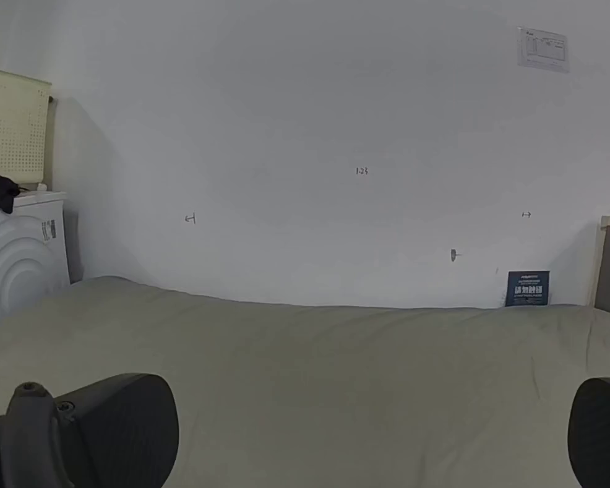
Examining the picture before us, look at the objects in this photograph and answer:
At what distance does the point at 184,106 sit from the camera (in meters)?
1.242

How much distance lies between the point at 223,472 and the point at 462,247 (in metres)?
1.020

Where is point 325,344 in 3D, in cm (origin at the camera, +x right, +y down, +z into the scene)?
(4.8, 26.5, 91.2)

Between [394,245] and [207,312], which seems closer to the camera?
[207,312]

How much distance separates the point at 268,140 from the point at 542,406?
44.48 inches

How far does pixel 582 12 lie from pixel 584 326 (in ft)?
4.012

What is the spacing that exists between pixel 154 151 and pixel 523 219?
56.00 inches

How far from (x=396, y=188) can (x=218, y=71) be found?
78.9cm

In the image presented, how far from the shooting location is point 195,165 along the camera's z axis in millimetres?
1273

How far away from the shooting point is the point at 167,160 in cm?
129.3

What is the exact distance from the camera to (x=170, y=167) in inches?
51.00

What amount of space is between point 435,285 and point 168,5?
5.060ft

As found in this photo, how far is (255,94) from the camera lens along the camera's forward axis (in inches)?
46.58

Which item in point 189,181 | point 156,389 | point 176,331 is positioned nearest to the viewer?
point 156,389

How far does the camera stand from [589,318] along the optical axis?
879mm

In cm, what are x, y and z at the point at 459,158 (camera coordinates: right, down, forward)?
(52.5, -29.0, 109.2)

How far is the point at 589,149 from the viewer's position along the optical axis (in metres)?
0.981

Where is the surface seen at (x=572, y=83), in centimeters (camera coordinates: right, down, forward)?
(97.9, -59.4, 94.7)

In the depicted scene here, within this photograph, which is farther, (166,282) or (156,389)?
(166,282)

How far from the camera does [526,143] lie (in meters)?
1.033

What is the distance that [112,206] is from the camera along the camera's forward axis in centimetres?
138.0

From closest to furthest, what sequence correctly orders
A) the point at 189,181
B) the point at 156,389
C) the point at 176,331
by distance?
the point at 156,389
the point at 176,331
the point at 189,181
